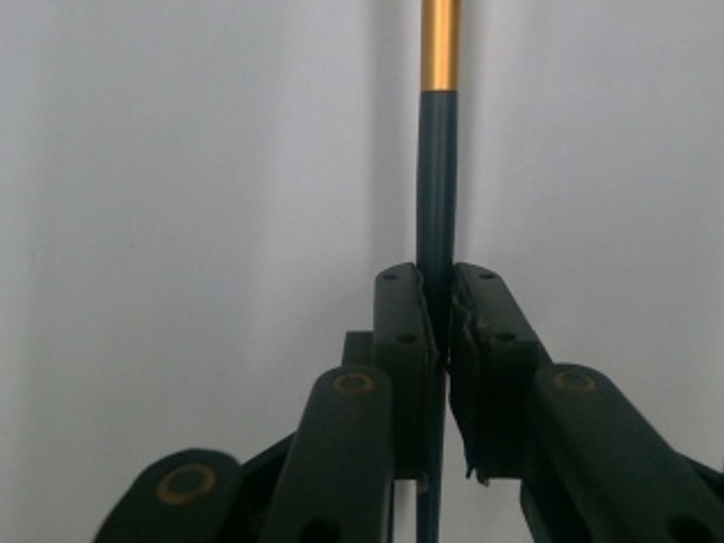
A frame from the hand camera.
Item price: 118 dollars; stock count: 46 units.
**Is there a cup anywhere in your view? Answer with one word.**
No

**Does the camera see the slim dark stick at [435, 170] from a shorter distance than pixel [573, 98]? True or false?**
True

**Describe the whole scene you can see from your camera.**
My dark gripper's two fingers are closed around a slim, dark stick with a gold-coloured section toward the top of the view. Behind it is a plain, pale grey or white surface with soft shadows. Nothing else stands out in the scene.

**Checking: how far is pixel [53, 372] from my camera right now? (in mm)**
130

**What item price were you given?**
The item price is 118 dollars.

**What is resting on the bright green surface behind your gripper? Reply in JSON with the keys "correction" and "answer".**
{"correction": "The surface is not bright green; it is pale grey or white.", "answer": "A slim dark stick with a gold-coloured section is in front of it, between the gripper's fingers."}

